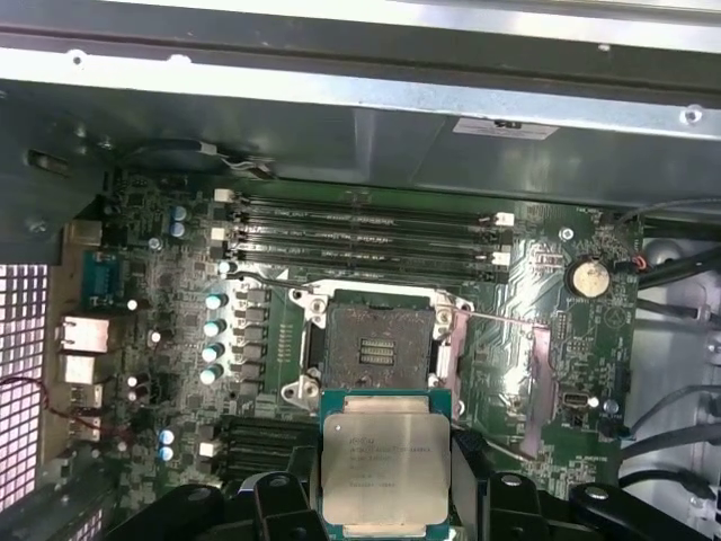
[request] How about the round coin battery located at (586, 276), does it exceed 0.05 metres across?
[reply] no
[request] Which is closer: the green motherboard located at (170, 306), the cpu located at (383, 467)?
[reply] the cpu
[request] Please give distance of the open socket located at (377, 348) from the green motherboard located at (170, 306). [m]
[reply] approx. 0.120 metres
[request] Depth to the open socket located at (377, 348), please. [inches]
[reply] approx. 9.8 inches
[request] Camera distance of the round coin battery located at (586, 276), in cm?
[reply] approx. 24.4 centimetres
